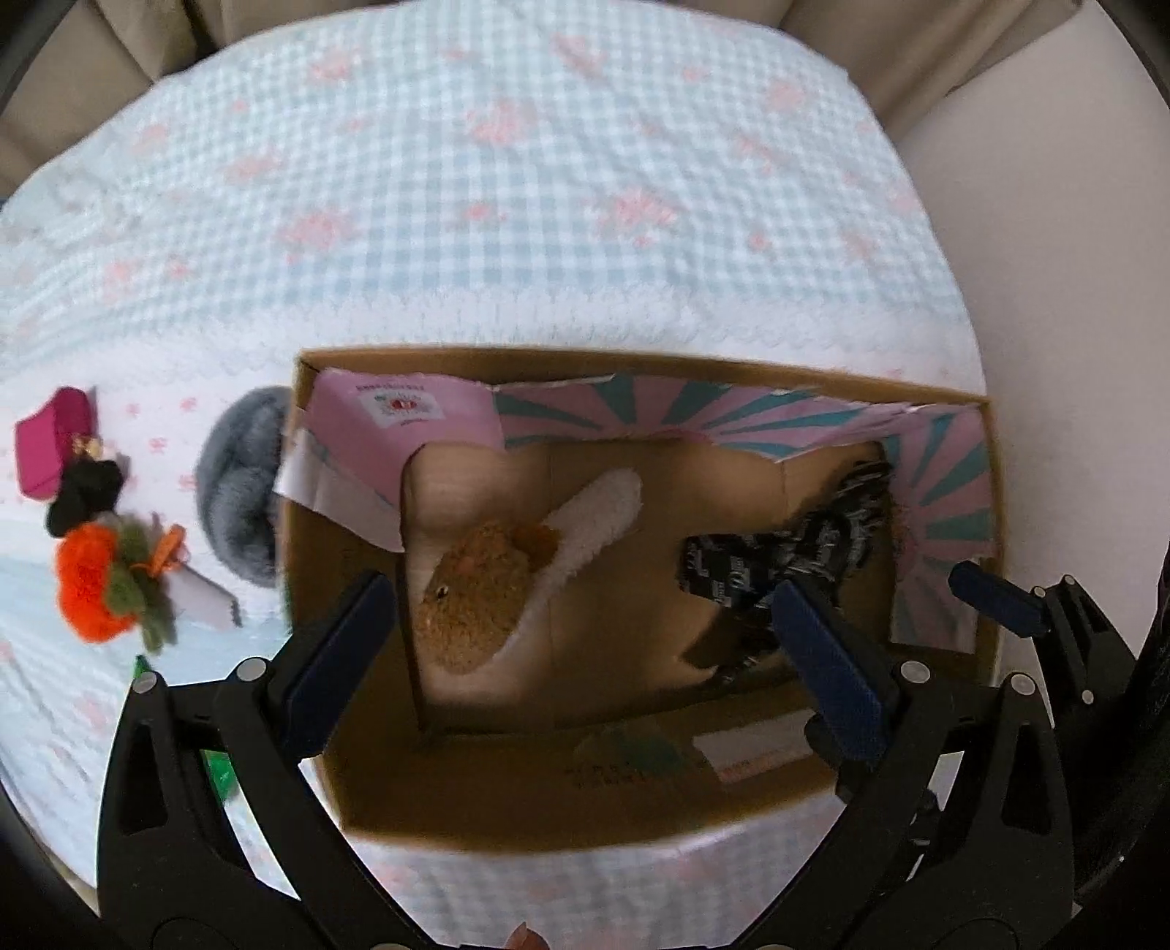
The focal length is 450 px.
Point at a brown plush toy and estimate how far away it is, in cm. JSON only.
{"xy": [475, 591], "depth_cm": 16.6}
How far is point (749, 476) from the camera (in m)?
0.23
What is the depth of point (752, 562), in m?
0.20
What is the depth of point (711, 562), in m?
0.21
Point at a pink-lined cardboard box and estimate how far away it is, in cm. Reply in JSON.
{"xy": [658, 796], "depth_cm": 13.3}
